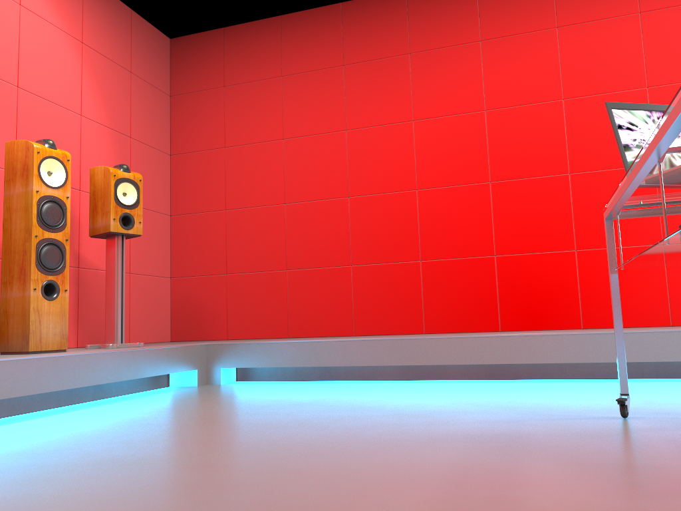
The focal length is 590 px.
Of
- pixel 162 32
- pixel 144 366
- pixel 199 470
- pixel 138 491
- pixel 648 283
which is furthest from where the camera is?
pixel 162 32

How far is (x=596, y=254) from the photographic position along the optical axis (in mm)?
3720

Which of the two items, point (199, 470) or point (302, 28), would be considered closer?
point (199, 470)

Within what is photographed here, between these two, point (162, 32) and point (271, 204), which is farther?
point (162, 32)

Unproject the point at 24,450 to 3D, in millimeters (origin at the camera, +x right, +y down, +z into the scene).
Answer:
(-926, 571, 1731)

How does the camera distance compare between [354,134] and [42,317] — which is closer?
[42,317]

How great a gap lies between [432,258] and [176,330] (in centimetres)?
207

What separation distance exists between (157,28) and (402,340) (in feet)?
10.8

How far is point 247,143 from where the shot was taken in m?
4.58

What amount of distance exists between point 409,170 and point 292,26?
151 centimetres

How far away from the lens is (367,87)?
432cm

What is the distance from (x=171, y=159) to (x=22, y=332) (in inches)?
92.5

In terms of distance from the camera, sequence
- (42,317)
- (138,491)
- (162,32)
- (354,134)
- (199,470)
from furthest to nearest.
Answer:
(162,32) > (354,134) > (42,317) > (199,470) > (138,491)

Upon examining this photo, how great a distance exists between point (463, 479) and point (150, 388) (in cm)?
256

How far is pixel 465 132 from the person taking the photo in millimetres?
4059

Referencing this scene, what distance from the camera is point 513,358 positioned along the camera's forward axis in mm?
3056

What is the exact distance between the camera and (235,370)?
3.75 metres

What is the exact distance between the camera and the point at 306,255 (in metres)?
4.33

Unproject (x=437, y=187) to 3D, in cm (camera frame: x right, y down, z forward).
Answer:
(67, -47, 408)

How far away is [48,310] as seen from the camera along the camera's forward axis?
9.20ft

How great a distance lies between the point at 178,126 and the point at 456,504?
430cm

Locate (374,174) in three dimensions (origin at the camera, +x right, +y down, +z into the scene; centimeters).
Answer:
(24, -58, 423)

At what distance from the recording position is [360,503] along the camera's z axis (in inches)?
43.1
